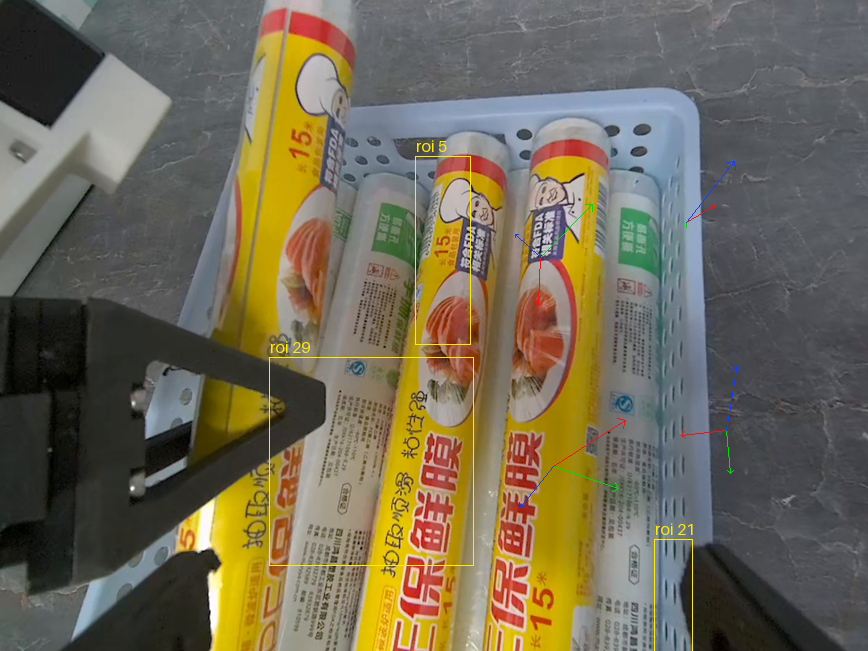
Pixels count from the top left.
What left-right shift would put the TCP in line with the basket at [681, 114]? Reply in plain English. 11.1 centimeters right.
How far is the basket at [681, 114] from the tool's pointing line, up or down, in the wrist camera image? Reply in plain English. Offset is 6.3 centimeters up.
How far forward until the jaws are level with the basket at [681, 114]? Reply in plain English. 18.5 centimeters forward.
